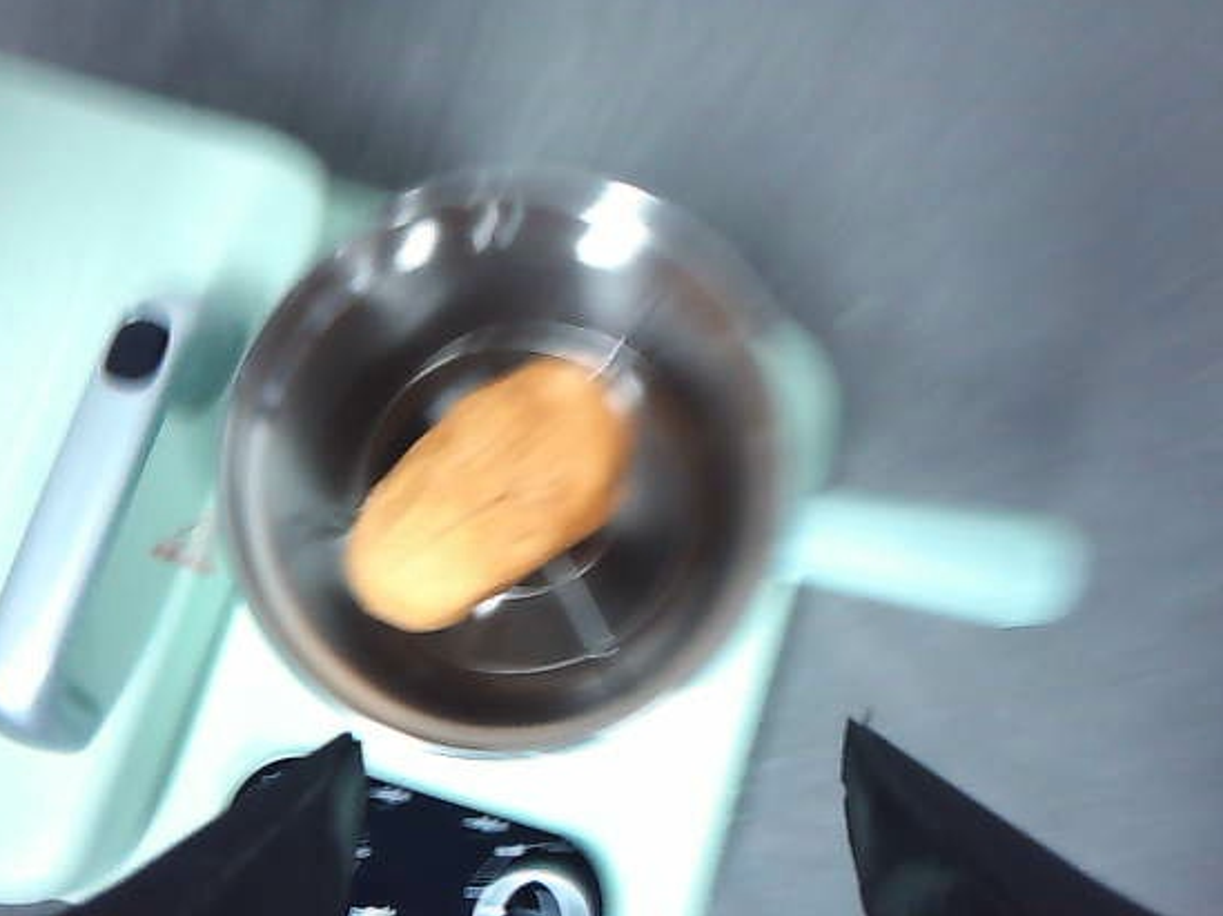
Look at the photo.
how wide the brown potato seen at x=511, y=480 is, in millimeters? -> Approximately 46 millimeters.
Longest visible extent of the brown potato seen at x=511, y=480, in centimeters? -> 8.7 centimeters, roughly.
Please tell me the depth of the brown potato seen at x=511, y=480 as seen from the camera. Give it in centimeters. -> Close to 26.5 centimeters.
